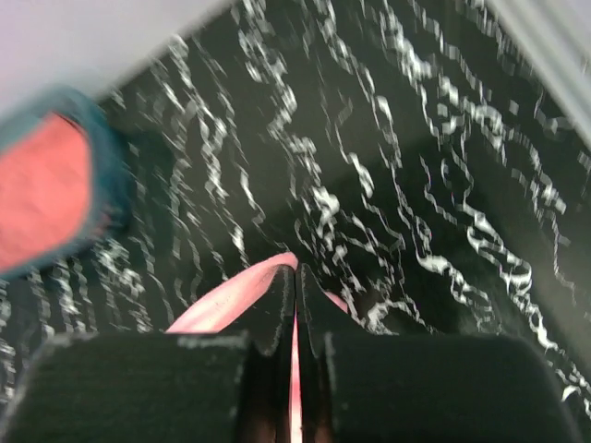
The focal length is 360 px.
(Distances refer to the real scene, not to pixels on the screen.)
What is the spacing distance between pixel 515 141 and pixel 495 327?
0.620 feet

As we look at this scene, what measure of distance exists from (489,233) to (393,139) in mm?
146

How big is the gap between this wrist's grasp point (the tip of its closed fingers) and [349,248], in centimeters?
27.3

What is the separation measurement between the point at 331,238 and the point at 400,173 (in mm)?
107

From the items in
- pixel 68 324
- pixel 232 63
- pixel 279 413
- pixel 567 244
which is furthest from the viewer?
pixel 68 324

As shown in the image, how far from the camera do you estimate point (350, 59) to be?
0.450m

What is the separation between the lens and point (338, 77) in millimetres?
453

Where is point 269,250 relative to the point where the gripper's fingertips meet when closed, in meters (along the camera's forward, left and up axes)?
(0.303, 0.036, -0.012)

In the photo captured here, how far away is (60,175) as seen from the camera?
0.571 m

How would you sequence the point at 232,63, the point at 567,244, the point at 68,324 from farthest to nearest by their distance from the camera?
1. the point at 68,324
2. the point at 232,63
3. the point at 567,244

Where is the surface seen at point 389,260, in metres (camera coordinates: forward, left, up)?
(0.397, -0.099, -0.039)

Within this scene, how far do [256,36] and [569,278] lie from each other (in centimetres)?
48.0

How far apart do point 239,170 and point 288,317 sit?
0.415m

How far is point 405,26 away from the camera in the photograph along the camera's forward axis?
0.430m

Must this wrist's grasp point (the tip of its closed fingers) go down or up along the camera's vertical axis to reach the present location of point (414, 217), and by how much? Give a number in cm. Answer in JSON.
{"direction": "up", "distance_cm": 2.8}

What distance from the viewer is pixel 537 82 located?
0.368 meters

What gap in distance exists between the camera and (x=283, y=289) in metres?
0.112

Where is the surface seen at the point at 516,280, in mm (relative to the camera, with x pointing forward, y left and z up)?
(350, -212, -53)

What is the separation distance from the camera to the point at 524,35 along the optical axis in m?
0.380

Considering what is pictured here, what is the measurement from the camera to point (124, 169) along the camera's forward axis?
56.4 cm

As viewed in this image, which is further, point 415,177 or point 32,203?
point 32,203

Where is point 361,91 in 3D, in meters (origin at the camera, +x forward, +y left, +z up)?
(0.439, -0.076, 0.163)

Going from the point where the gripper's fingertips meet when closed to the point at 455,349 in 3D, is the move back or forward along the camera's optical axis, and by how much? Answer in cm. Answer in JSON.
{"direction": "back", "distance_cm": 11.6}

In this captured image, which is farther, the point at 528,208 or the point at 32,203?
the point at 32,203

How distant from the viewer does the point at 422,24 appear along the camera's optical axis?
1.387 ft

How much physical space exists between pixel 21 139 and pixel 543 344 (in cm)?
77.3

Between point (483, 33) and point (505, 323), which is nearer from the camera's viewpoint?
point (505, 323)
